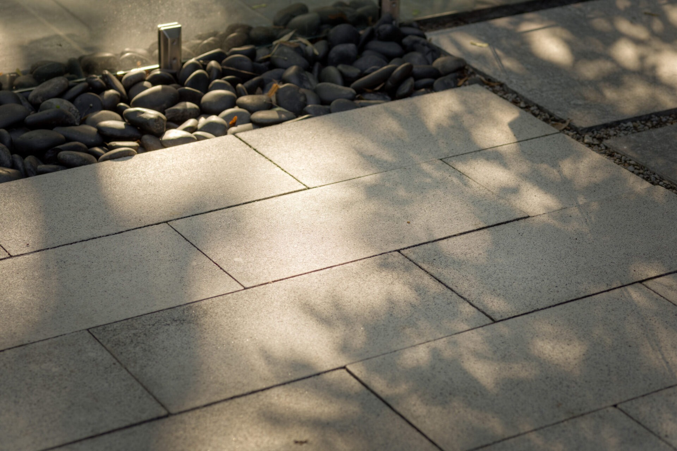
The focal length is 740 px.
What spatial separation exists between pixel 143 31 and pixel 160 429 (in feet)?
14.2

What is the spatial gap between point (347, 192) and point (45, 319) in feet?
6.73

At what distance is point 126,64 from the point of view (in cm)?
657

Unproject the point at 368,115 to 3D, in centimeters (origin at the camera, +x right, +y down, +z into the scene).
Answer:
(24, -87, 590)

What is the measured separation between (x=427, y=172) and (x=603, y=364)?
1.99m

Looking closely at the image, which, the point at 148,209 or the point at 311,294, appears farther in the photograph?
the point at 148,209

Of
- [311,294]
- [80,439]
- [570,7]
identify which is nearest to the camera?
[80,439]

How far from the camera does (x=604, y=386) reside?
3463 mm

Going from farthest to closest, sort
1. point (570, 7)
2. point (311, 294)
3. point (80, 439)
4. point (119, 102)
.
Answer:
1. point (570, 7)
2. point (119, 102)
3. point (311, 294)
4. point (80, 439)

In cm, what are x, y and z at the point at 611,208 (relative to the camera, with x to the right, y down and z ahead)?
(177, -11, 481)

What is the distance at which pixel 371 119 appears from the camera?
5.83 metres

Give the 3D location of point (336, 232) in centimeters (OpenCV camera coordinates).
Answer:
(-1, 4, 451)

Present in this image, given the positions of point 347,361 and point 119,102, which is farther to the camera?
point 119,102

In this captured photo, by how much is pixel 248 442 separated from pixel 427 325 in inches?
45.3

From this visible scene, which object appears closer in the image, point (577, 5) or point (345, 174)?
point (345, 174)

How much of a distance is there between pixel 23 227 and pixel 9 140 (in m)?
1.20

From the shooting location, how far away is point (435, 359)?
358cm

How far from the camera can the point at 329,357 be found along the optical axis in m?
3.59

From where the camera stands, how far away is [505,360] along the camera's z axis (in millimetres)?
3592

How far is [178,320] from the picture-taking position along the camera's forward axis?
12.5 ft

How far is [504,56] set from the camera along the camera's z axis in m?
6.93

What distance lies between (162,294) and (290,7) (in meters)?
3.97

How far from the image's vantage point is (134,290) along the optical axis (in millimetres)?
4012
